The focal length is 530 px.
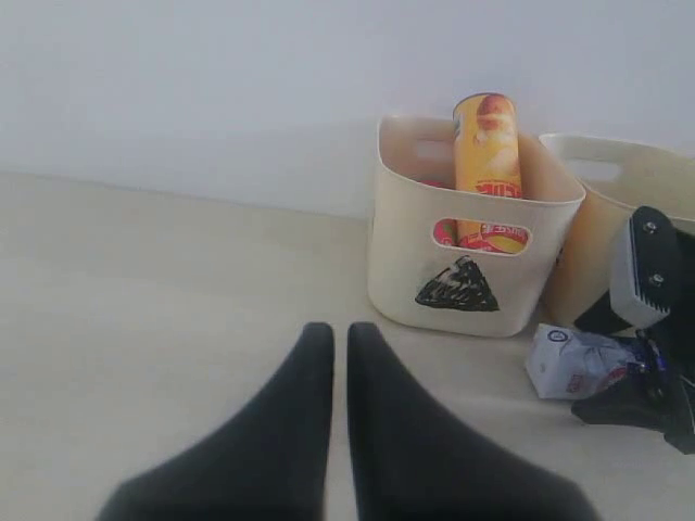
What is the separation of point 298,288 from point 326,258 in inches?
2.65

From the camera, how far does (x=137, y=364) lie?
34.3 cm

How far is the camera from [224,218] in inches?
22.47

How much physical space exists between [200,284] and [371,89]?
0.839 feet

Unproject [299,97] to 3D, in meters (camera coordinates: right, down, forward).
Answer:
(-0.047, -0.142, 0.546)

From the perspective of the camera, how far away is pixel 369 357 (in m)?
0.095

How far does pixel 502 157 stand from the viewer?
1.464 feet

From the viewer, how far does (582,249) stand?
0.398 m

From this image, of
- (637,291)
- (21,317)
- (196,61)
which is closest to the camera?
(637,291)

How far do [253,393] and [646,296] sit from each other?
227 mm

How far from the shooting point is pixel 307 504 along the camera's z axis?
6.8 cm

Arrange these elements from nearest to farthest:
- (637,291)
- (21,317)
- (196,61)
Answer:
(637,291) < (21,317) < (196,61)

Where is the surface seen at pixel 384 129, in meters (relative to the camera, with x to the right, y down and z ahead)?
(0.038, -0.104, 0.520)

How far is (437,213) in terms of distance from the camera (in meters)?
0.355

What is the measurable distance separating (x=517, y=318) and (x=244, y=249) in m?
0.255

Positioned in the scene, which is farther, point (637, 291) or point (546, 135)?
point (546, 135)

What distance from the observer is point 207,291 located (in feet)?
1.423

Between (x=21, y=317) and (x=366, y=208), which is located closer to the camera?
(x=21, y=317)

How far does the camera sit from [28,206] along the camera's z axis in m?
0.527

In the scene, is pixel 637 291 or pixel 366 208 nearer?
pixel 637 291

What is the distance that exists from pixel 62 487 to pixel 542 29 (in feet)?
1.655

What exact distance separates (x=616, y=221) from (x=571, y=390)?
116 millimetres

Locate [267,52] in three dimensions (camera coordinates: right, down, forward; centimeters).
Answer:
(-7.6, -18.1, 52.7)
